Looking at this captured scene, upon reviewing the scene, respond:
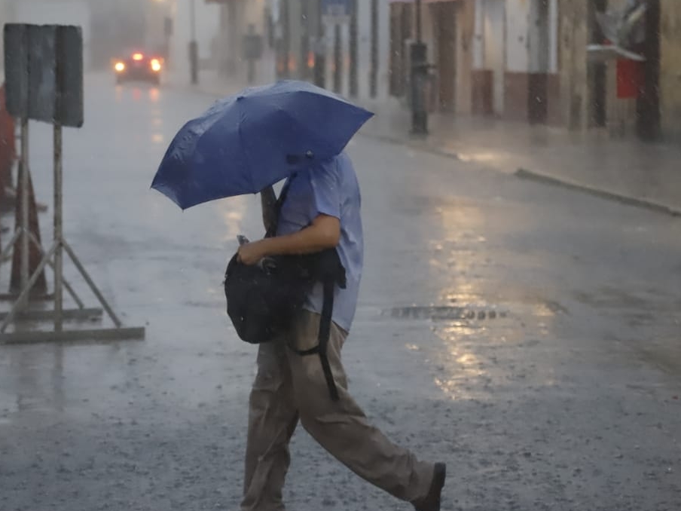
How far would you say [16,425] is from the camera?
829 centimetres

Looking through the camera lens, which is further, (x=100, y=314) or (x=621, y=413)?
(x=100, y=314)

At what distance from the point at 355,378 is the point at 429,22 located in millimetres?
38856

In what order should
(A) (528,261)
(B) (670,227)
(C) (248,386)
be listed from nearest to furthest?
1. (C) (248,386)
2. (A) (528,261)
3. (B) (670,227)

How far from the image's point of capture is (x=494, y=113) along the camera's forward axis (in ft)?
136

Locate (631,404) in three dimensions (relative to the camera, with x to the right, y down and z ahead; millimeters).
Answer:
(1405, 719, 8806)

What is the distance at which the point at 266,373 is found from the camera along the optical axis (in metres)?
6.22

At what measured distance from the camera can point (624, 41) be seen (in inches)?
1208

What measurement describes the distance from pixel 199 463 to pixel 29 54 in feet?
14.0

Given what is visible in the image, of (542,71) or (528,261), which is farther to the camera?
(542,71)

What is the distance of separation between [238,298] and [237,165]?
0.44 metres

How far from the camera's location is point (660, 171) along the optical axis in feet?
76.5

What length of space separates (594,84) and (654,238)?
17.6m

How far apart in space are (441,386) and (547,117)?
2810 centimetres

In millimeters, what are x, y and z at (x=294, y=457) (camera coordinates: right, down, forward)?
(-194, 848, 7598)

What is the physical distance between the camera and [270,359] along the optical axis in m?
6.19

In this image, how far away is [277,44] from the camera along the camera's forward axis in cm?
6373

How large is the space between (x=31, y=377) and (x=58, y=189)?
1.62 meters

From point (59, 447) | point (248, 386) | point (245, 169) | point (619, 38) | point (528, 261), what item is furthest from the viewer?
point (619, 38)

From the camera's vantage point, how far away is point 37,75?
10961 mm

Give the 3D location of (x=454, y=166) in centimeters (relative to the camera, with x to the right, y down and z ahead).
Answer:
(162, -127, 2586)

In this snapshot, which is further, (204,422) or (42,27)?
(42,27)

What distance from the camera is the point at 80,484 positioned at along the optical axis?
7118mm
